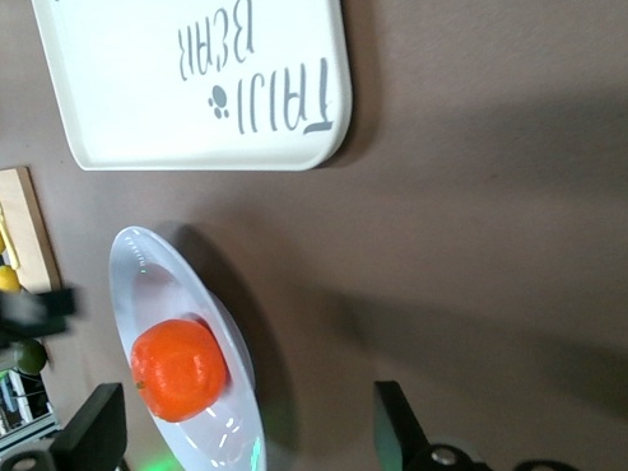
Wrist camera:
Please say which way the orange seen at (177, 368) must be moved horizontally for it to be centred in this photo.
Right.
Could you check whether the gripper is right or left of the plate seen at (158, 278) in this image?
Right.
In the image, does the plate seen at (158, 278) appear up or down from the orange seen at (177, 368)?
Up.
